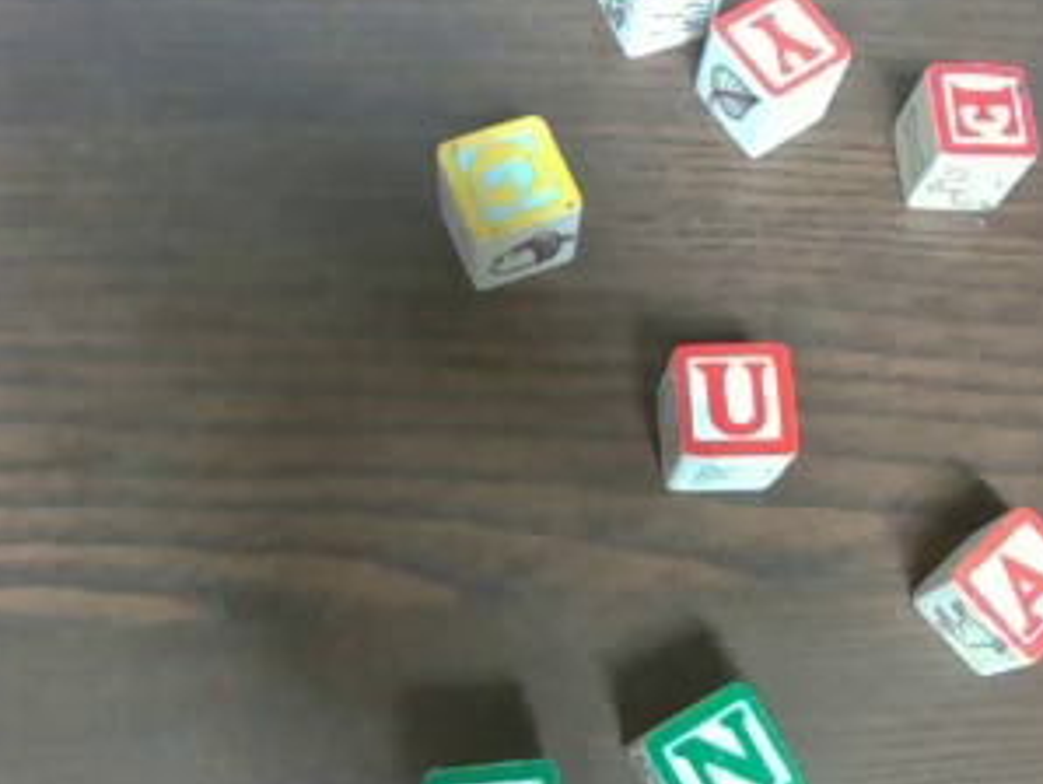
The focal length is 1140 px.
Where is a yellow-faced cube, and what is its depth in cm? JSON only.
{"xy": [498, 166], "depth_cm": 29.7}
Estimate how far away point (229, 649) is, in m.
0.284
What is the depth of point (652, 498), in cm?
31.0
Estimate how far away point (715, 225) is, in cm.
33.6
